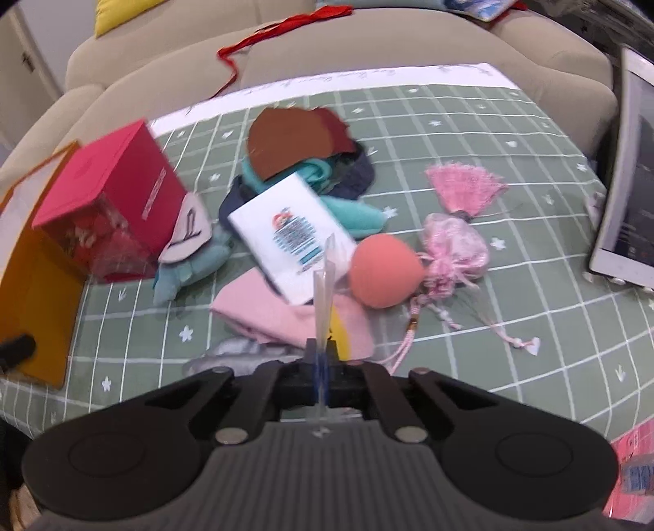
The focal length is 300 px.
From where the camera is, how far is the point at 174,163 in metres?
0.386

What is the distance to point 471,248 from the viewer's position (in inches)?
8.35

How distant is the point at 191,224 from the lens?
0.295m

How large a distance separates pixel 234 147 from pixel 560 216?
0.407 meters

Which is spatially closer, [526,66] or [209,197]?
[209,197]

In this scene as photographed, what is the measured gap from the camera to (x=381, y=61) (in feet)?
1.582

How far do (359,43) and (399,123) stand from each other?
1.188 ft

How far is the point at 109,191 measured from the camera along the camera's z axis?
19.7cm

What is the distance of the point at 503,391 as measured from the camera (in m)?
0.184

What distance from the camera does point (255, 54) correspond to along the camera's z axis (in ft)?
1.923

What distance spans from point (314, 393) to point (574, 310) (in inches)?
9.82

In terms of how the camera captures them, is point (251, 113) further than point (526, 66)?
No

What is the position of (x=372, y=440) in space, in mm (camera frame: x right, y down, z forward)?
(10, 33, 55)

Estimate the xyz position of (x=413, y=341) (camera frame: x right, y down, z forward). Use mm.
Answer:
(68, 49, 216)

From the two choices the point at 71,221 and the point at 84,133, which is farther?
the point at 84,133

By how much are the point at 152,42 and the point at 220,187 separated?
110.2 centimetres

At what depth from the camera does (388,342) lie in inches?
8.61
